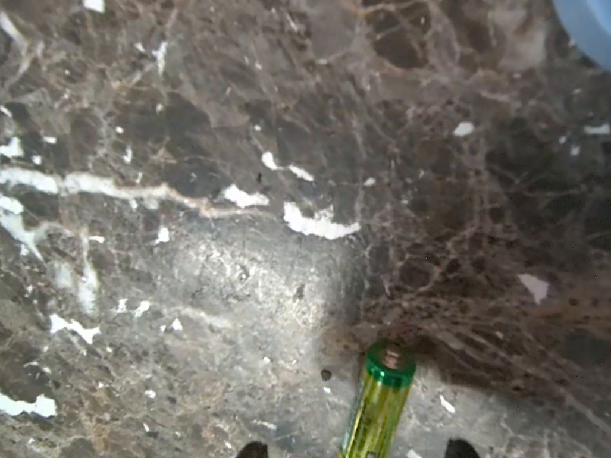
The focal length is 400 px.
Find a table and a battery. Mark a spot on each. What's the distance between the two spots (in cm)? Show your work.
Table: pixel (96, 111), depth ≈ 11.3 cm
Battery: pixel (370, 430), depth ≈ 10.8 cm
Gap in the image plane ≈ 11.2 cm
Depth gap = 11.3 − 10.8 = 0.5 cm
Distance = √(gap in the image plane² + depth gap²) = √(11.2² + 0.5²) = 11.2 cm
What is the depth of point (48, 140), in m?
0.118
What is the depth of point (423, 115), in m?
0.096
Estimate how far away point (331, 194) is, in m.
0.106
